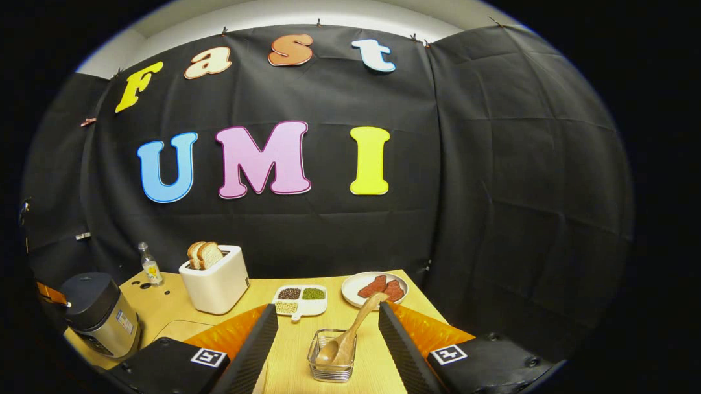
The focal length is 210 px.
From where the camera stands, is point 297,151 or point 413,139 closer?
point 297,151

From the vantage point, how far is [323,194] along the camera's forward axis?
0.78 meters

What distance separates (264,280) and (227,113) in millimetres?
737

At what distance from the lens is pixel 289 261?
2.468 ft

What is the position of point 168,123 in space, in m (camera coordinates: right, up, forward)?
(-0.743, 0.387, 0.561)

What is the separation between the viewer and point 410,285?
56.6 centimetres

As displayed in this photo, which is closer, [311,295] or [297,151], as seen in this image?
[311,295]

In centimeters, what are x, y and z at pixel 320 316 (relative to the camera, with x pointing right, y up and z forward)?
(-7.0, -34.4, 44.3)

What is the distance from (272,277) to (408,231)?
62.0 centimetres

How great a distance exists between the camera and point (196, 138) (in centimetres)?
61.3

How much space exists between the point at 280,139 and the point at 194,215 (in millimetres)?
476

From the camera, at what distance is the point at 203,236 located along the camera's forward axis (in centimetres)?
64.6

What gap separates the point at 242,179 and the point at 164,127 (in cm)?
48.6

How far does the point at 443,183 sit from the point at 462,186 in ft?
0.32

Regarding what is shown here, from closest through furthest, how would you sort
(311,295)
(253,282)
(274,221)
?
(311,295)
(253,282)
(274,221)

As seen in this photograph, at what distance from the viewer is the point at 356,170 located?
31.72 inches

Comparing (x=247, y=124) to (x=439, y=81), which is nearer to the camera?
(x=247, y=124)

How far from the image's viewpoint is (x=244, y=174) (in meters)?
0.69

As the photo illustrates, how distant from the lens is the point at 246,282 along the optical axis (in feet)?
1.85

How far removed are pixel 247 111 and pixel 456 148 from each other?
90.5 cm

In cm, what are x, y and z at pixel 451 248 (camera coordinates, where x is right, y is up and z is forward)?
(47.0, -25.3, 84.4)

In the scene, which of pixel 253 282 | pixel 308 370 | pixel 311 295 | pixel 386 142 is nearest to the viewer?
pixel 308 370

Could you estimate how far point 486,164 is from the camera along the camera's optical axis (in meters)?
0.72
